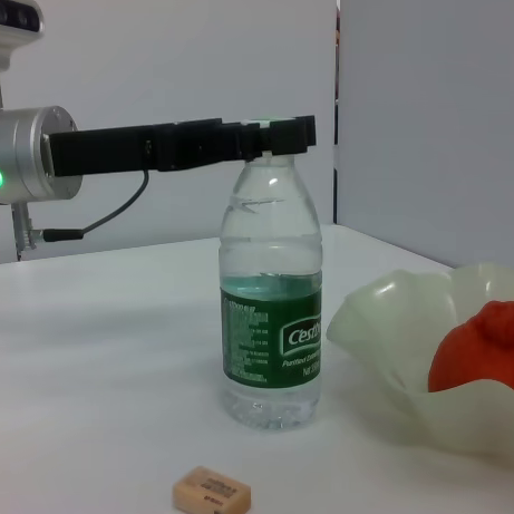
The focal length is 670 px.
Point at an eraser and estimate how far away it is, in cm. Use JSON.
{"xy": [205, 494], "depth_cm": 32.0}
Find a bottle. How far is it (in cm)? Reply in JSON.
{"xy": [272, 249], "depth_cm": 36.8}
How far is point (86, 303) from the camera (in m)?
0.619
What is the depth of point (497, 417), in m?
0.323
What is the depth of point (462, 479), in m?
0.348
